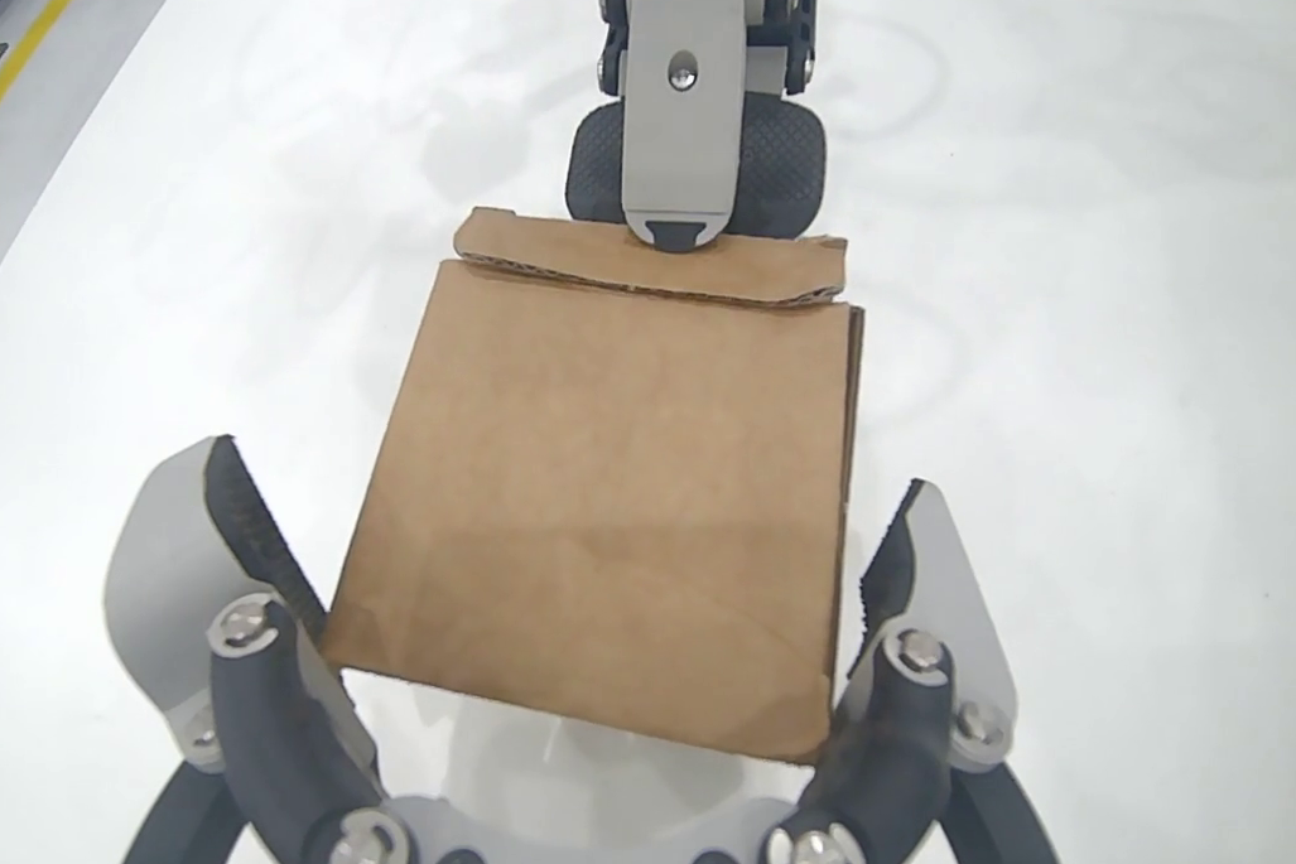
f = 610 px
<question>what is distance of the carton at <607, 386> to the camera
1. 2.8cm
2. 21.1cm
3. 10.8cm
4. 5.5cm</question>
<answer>3.</answer>
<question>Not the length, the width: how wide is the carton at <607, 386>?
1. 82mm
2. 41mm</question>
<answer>1.</answer>
